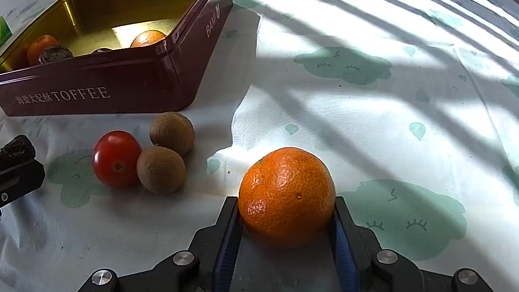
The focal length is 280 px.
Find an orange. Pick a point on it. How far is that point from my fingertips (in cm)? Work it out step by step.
Where the fingertips would meet: pixel (286, 210), depth ~ 12.9 cm
Orange: pixel (286, 197), depth ~ 9.7 cm
Ahead = object depth - fingertip depth = 9.7 - 12.9 = -3.2 cm
Right of the fingertips ~ 0.0 cm
Down from the fingertips ~ -1.4 cm
Distance = sqrt(ahead**2 + right**2 + down**2) = sqrt((-3.2)**2 + 0.0**2 + (-1.4)**2) = 3.5 cm
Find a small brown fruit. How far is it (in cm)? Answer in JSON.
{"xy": [160, 166], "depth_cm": 12.5}
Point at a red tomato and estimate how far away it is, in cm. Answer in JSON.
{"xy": [117, 150], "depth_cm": 12.3}
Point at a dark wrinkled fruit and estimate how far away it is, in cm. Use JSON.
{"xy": [52, 53], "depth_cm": 19.1}
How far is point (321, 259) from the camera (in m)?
0.114
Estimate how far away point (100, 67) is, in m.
0.143
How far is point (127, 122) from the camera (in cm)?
16.8
